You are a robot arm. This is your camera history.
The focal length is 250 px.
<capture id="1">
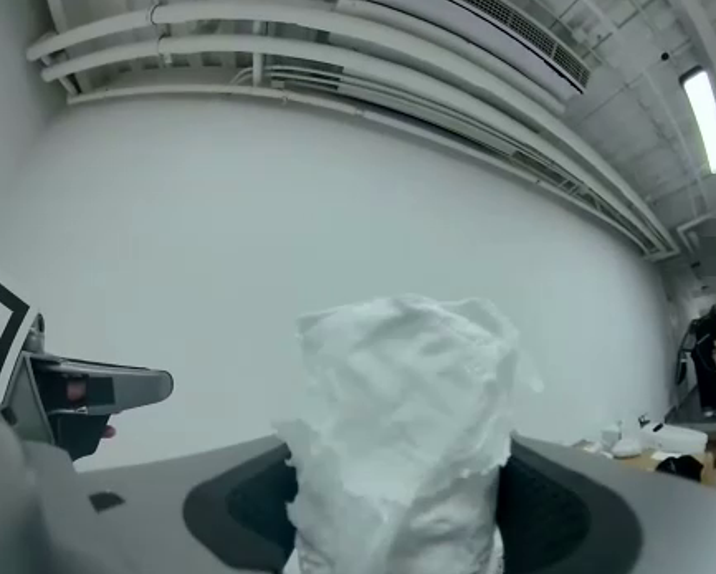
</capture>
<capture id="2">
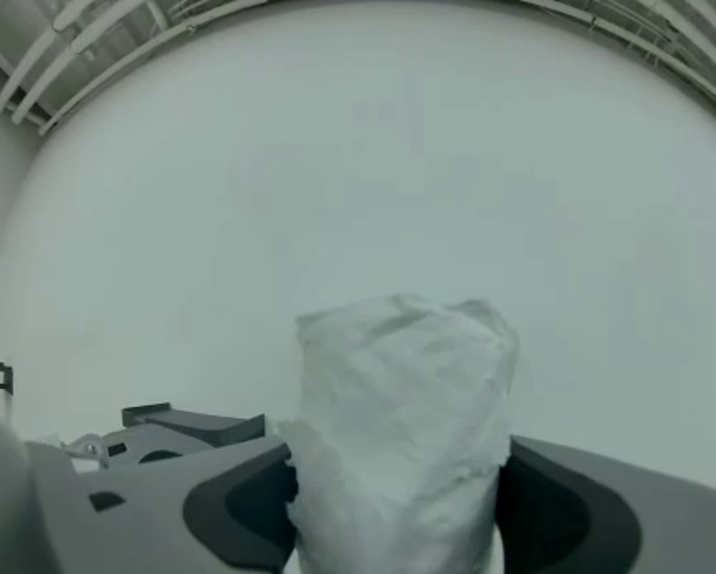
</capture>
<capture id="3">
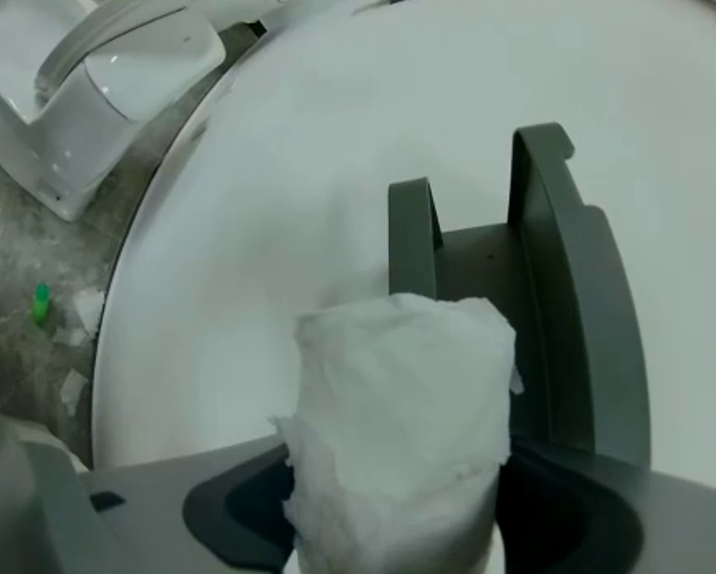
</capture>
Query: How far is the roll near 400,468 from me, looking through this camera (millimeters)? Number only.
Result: 63
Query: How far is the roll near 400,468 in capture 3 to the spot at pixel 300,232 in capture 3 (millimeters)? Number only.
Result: 242
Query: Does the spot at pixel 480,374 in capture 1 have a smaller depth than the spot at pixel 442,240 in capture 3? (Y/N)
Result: Y
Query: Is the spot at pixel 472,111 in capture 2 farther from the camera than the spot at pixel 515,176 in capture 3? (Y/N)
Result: Y
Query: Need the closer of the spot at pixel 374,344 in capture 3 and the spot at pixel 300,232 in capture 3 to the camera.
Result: spot at pixel 374,344 in capture 3
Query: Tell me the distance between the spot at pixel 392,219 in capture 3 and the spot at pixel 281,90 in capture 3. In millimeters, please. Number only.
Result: 606
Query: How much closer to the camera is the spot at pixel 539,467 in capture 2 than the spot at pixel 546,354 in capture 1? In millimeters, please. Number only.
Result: 1087
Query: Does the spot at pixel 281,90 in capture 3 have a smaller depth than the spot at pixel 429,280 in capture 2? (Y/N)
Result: N
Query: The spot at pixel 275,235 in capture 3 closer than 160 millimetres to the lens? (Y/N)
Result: N
